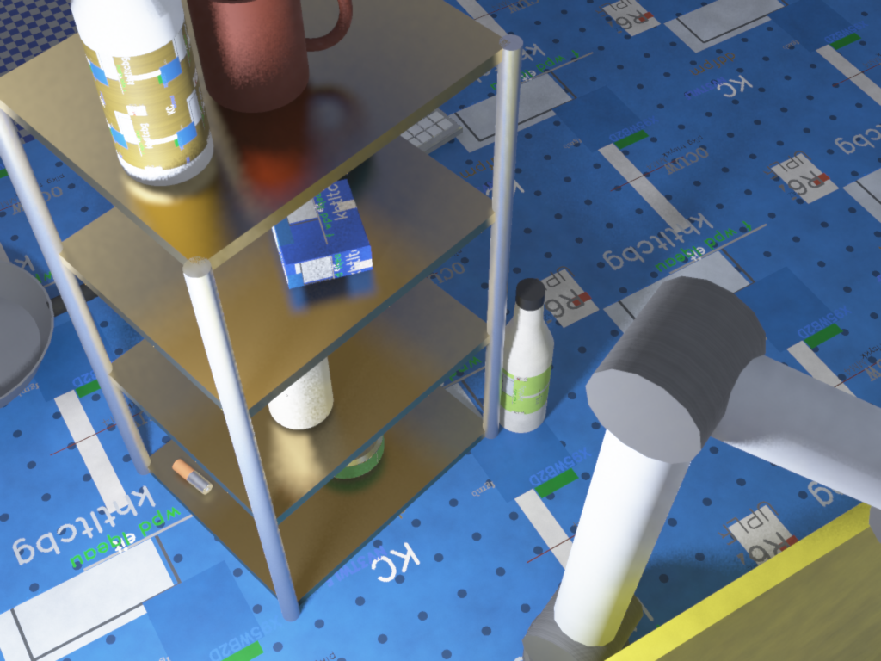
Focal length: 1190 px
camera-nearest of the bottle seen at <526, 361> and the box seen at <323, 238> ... the box
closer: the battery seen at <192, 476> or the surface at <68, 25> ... the battery seen at <192, 476>
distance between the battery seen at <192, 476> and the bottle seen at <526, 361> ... 39 centimetres
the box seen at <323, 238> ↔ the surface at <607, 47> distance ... 91 centimetres
